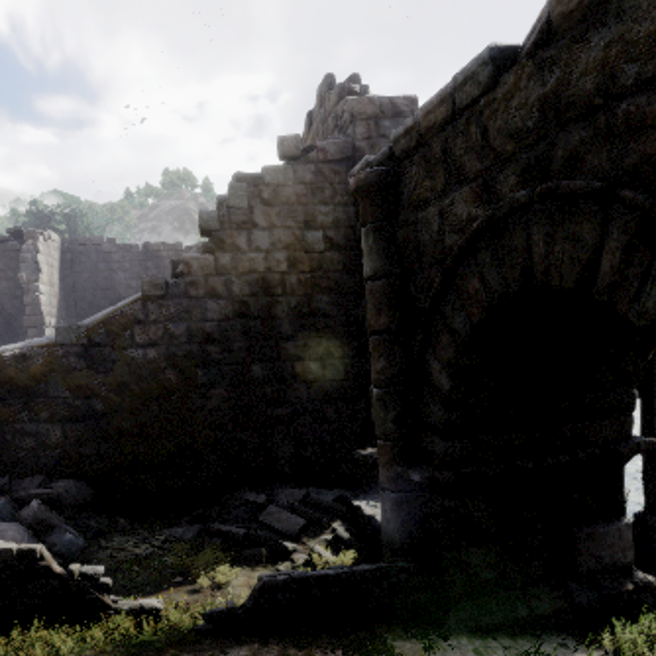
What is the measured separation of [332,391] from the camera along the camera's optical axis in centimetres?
1235

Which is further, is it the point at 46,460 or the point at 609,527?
the point at 46,460

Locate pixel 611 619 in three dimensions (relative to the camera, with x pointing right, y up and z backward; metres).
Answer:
(3.44, -3.51, -7.01)

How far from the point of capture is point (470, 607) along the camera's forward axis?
6.66 meters

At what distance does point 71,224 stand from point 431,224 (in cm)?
5423

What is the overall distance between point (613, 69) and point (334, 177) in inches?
339

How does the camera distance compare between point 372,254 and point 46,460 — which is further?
point 46,460

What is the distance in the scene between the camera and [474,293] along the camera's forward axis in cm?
586

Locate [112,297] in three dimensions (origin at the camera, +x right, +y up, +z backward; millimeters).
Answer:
(-9993, 1251, -30523)

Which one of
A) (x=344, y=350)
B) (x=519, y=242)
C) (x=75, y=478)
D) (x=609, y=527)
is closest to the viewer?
(x=519, y=242)

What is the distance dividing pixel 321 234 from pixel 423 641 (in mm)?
8049

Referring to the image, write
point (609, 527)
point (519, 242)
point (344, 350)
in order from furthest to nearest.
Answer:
point (344, 350), point (609, 527), point (519, 242)

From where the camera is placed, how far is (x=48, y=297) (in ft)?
87.1

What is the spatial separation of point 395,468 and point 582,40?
4.58 metres

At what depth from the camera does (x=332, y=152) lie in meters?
12.5

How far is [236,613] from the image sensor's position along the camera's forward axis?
609 centimetres

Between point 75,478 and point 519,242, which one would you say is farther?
point 75,478

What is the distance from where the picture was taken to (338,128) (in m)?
13.4

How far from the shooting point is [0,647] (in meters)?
5.44

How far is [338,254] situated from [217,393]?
3.56 meters

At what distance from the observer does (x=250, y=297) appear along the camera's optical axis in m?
12.2

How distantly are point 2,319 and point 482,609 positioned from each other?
38.0 metres

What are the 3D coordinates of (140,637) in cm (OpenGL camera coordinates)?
(-186, -308, -597)
